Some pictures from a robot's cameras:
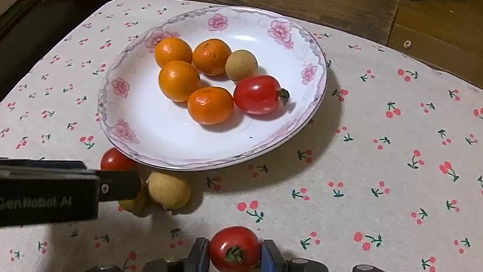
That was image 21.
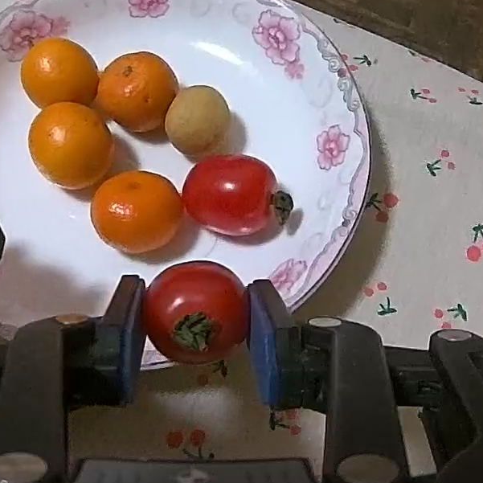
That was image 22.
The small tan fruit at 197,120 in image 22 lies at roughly 9.4 in from the camera.
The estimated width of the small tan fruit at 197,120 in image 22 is 1.0 in.
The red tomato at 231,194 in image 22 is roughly 1.6 in across.
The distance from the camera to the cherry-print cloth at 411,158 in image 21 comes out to 7.8 in.
